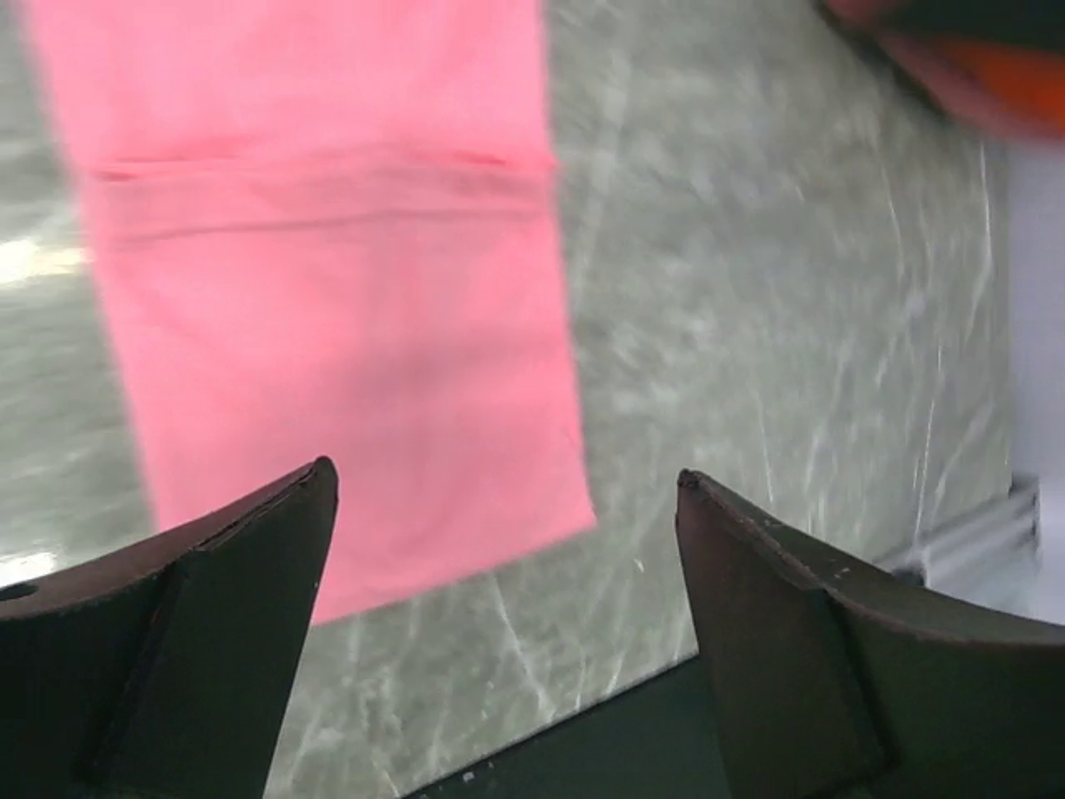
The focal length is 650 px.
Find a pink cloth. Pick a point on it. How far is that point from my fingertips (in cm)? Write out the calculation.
Where the fingertips would meet: pixel (504, 481), depth ≈ 14.9 cm
Pink cloth: pixel (312, 175), depth ≈ 28.5 cm
Ahead = object depth − fingertip depth = 28.5 − 14.9 = 13.6 cm
Right of the fingertips ≈ -9.0 cm
Down from the fingertips ≈ -11.8 cm
Total distance = √(ahead² + right² + down²) = √(13.6² + (-9.0)² + (-11.8)²) = 20.1 cm
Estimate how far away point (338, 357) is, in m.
0.30
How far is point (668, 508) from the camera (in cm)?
39.9
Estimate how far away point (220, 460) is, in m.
0.28
